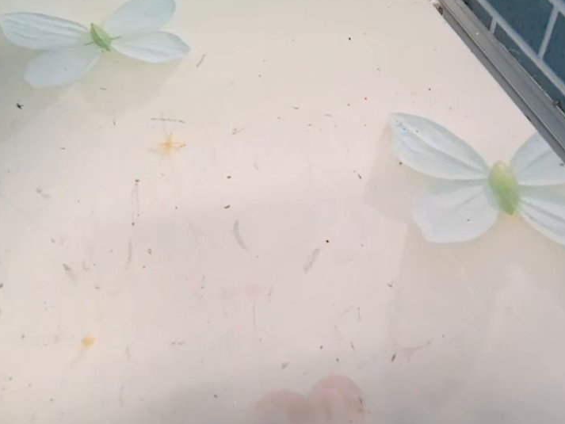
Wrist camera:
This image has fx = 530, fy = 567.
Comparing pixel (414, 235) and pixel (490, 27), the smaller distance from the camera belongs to pixel (414, 235).
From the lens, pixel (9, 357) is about 20 centimeters away.
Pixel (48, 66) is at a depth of 31 centimeters.
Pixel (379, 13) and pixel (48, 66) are 20 centimeters apart.
